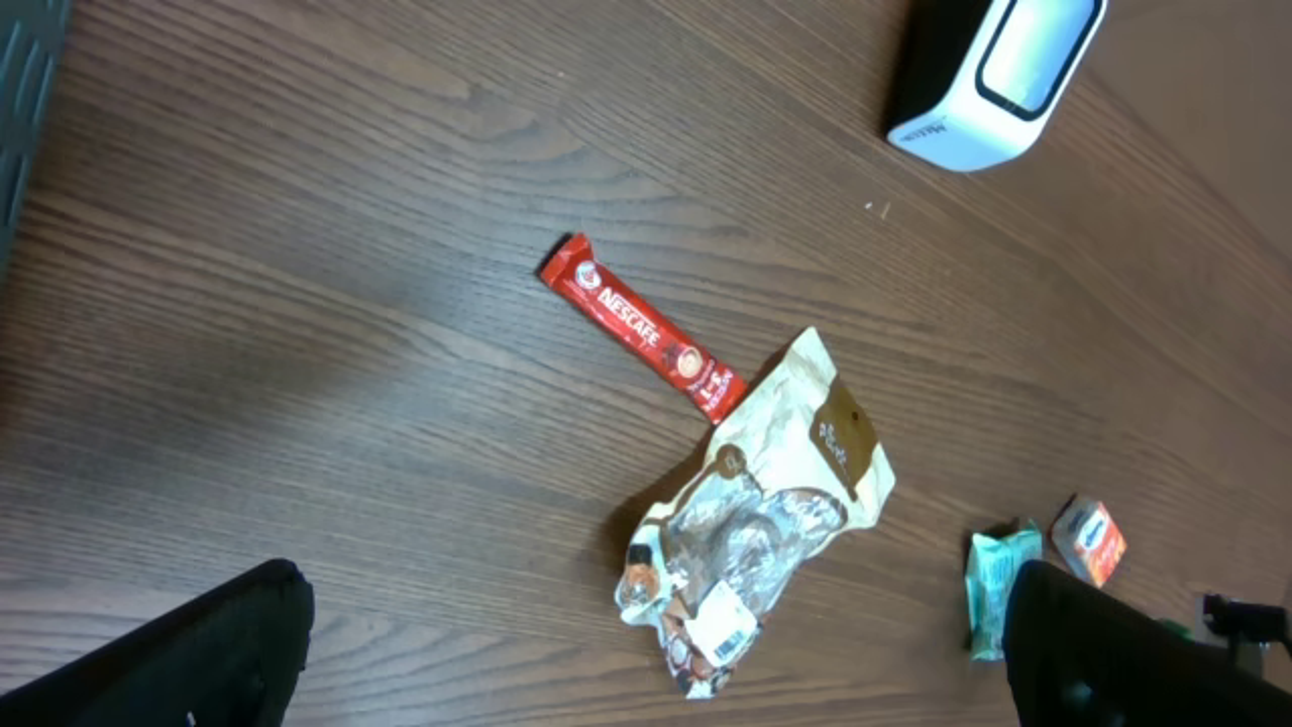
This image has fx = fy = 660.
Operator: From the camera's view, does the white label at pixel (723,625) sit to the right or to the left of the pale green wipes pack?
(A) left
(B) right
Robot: A
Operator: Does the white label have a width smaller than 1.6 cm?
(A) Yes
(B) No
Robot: B
